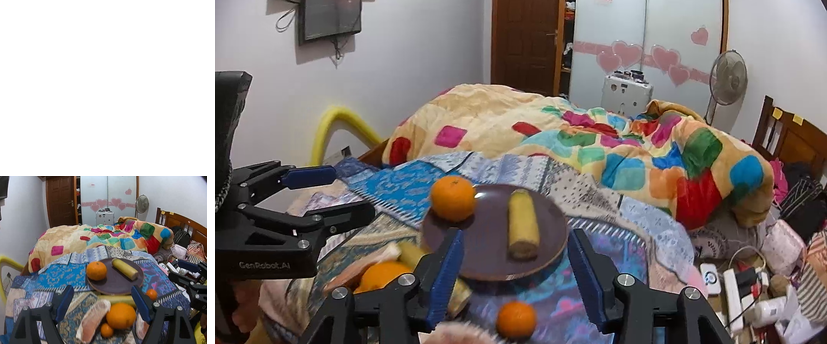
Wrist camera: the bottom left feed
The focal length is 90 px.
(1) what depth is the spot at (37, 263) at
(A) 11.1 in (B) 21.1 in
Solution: B
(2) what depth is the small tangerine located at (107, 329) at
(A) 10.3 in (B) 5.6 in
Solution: B
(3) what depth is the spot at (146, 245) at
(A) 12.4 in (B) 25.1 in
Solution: B
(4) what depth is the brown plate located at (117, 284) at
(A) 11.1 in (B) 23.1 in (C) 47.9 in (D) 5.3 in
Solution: A
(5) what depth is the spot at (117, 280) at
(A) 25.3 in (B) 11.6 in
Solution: B
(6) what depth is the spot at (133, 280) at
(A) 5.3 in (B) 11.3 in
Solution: B
